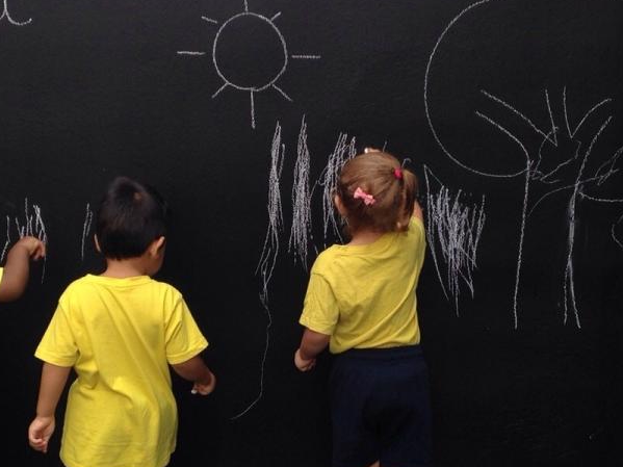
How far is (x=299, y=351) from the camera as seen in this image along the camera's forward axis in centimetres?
291

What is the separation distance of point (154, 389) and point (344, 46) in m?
1.35

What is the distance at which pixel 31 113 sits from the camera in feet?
9.96

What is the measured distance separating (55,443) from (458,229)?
1718 millimetres

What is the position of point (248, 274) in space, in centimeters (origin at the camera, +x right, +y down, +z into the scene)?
(-23, 15, 318)

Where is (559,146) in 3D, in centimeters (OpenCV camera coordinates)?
(88, -31, 317)

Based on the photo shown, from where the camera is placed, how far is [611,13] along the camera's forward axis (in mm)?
3102

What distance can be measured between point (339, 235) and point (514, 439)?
3.48 feet

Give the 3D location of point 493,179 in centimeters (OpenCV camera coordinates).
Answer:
(65, -19, 317)

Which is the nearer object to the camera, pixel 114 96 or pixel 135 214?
pixel 135 214

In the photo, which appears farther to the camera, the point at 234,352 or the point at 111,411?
the point at 234,352

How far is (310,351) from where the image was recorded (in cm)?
283

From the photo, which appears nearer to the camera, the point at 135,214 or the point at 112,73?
the point at 135,214

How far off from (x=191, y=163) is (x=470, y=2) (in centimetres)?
112

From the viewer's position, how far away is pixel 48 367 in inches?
101

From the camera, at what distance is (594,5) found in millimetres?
3095

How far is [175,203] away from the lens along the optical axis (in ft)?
10.2

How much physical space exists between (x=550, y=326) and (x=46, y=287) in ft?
6.16

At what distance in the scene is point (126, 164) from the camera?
121 inches

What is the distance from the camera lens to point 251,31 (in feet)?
9.95

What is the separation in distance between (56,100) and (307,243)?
1026mm
